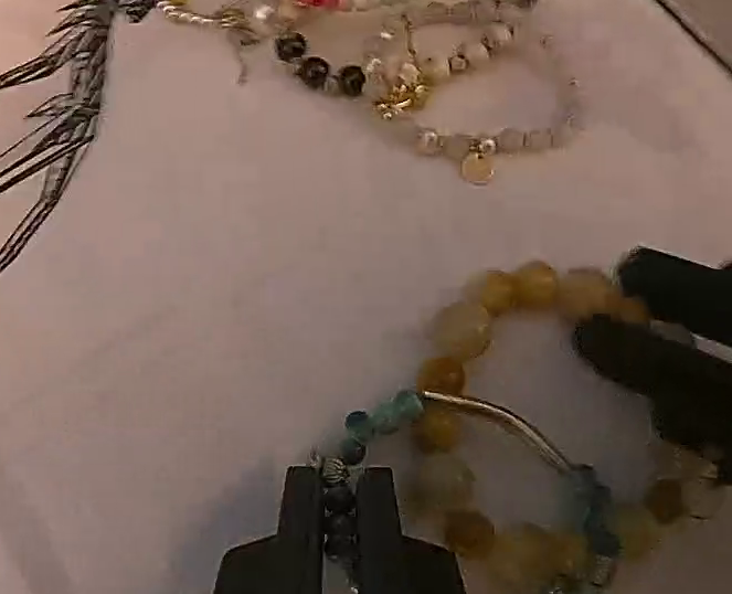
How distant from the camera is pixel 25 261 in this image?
5.68 inches

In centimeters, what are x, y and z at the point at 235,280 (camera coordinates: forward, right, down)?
(14.6, -2.8, -0.4)

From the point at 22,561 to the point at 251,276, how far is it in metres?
0.079

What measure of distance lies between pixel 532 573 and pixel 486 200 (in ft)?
0.277

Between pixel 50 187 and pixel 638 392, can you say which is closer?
pixel 638 392

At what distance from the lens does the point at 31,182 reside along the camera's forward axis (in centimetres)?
15.2

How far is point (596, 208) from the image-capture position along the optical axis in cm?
16.0

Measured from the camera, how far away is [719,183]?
0.166 metres

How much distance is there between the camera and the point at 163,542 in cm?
12.4

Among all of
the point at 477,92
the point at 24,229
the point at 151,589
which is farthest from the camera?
the point at 477,92

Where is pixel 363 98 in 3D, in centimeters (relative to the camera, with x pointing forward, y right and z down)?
(16.6, 0.0, -5.0)

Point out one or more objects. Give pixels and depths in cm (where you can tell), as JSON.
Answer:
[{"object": "teal bracelet", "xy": [579, 524]}, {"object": "cloth", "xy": [170, 359], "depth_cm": 13.8}, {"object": "printed stag", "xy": [82, 50], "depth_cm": 16.9}, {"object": "amber bracelet", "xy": [463, 337]}]

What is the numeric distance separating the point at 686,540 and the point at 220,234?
125mm

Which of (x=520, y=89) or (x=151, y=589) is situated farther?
(x=520, y=89)

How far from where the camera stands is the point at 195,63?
0.551 ft

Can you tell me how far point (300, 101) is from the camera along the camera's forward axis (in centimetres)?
16.5

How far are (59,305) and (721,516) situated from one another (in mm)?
157

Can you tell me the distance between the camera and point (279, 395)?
5.41 inches
